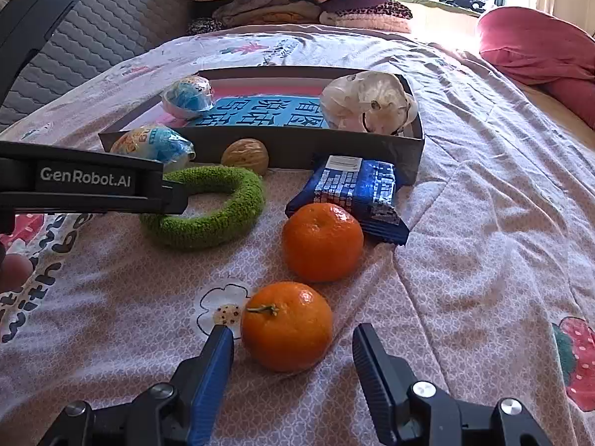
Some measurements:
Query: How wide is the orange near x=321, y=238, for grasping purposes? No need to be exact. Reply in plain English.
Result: I'd estimate 0.04 metres.
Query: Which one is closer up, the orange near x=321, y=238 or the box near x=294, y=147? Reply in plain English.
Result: The closer one is the orange.
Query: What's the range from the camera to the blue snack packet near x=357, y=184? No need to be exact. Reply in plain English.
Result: 0.17 metres from the camera.
